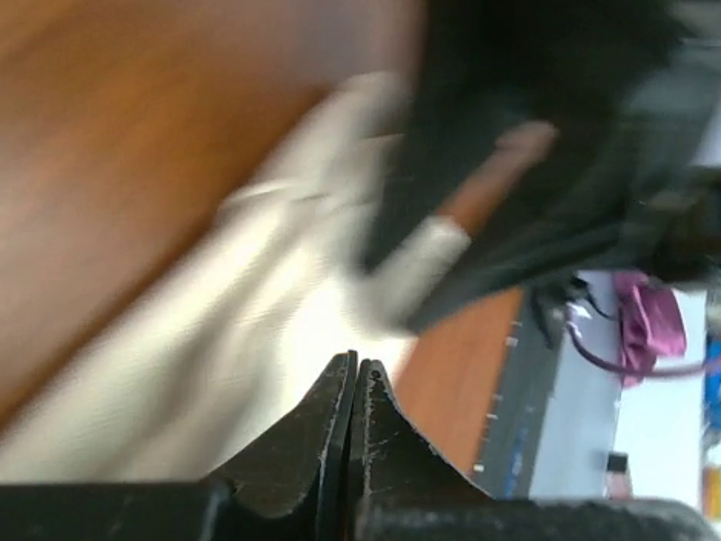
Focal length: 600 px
Give me the range from the camera to the spot at <718, 458>. Measure in m. Roughly 2.306 metres
Distance of the spot at <611, 13> relative to the spot at <372, 394> (m)? Roughly 0.081 metres
farther from camera: the spot at <369, 76> than the spot at <279, 172>? Yes or no? Yes
Is the spot at <611, 13> in front of the spot at <228, 294>, as seen from the camera? Yes or no? Yes
